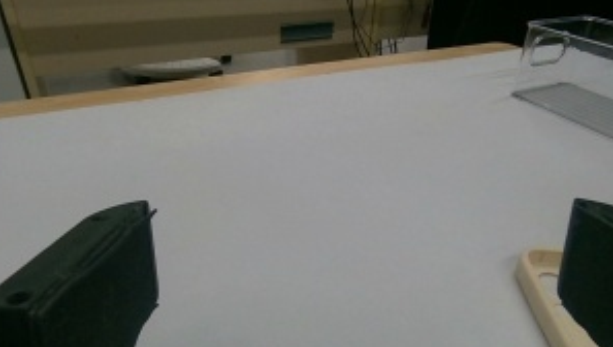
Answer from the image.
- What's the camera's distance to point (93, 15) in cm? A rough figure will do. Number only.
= 129
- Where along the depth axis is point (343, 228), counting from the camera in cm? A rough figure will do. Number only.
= 26
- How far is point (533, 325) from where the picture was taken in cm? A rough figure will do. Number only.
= 20
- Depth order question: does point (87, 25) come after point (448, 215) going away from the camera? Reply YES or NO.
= YES.
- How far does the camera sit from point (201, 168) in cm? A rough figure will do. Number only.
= 32
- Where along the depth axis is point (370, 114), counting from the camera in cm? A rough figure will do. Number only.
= 41
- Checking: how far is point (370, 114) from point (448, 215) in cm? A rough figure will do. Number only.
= 16
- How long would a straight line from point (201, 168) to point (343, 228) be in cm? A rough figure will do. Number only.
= 12
